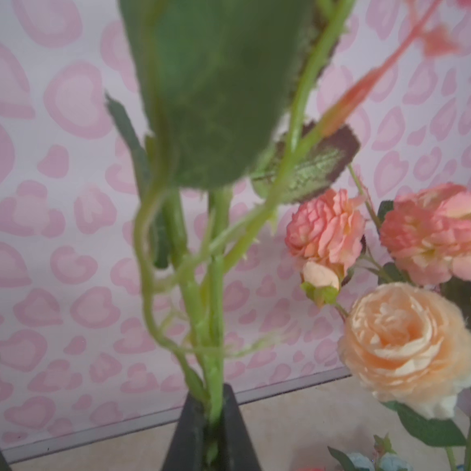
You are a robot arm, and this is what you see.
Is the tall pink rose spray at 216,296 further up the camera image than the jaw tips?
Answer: yes
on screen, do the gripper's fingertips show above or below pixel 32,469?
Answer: above
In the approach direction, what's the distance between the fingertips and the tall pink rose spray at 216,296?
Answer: 0.6 cm
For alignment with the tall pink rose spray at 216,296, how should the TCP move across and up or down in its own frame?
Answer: right 0.3 cm, up 3.7 cm
